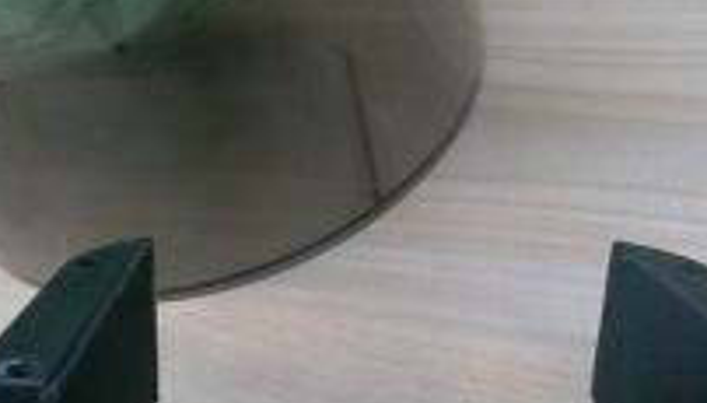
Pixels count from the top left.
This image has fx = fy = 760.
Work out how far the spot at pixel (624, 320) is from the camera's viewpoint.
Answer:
Approx. 9.5 centimetres
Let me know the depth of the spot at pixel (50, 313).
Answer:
Approx. 7.6 centimetres
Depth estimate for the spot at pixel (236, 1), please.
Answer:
Approx. 11.7 centimetres
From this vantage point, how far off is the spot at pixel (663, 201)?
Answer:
Approx. 15.0 centimetres
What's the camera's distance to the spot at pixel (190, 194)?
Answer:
Approx. 13.8 centimetres
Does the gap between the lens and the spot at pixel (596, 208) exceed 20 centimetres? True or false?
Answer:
False
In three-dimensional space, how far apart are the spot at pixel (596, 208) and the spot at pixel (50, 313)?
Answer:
Approx. 10.9 centimetres
